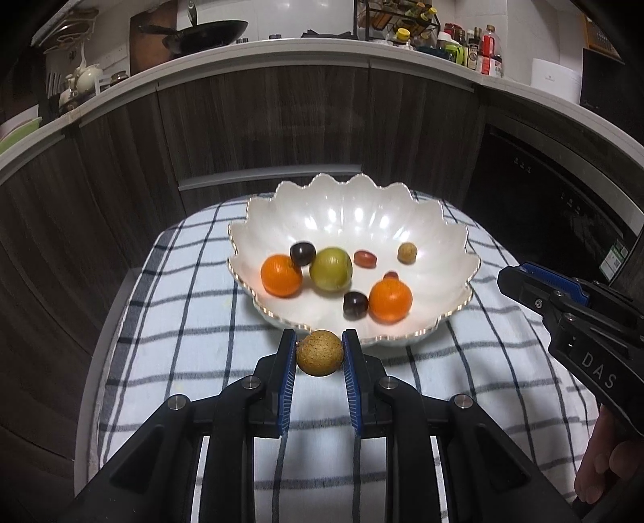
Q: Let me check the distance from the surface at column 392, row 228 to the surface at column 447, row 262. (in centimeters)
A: ~10.4 centimeters
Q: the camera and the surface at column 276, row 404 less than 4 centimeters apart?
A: No
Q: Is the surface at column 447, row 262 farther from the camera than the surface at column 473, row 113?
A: No
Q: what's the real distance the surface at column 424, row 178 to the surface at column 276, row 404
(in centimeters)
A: ~85.5 centimeters
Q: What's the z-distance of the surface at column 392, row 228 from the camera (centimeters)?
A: ~35.1 centimeters
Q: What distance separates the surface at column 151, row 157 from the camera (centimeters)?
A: ~56.9 centimeters
